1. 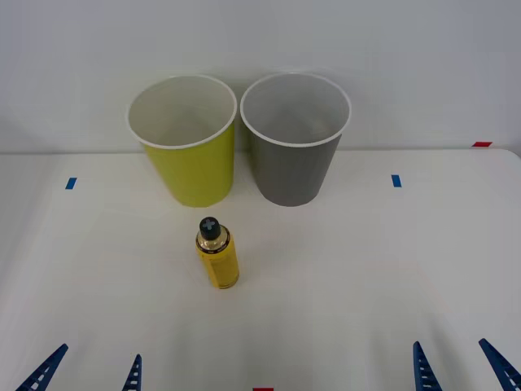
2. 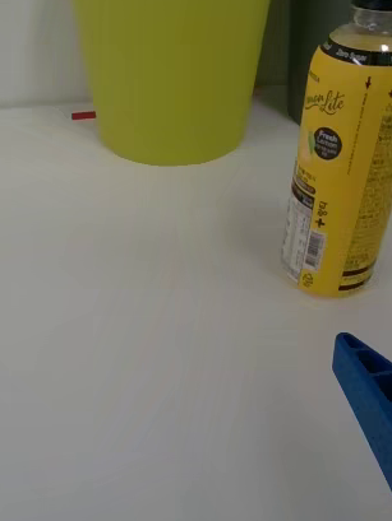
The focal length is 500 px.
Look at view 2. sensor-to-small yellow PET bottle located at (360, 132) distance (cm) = 26.9
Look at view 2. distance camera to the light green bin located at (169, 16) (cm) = 37.4
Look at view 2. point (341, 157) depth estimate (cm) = 28.2
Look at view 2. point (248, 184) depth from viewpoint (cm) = 45.7
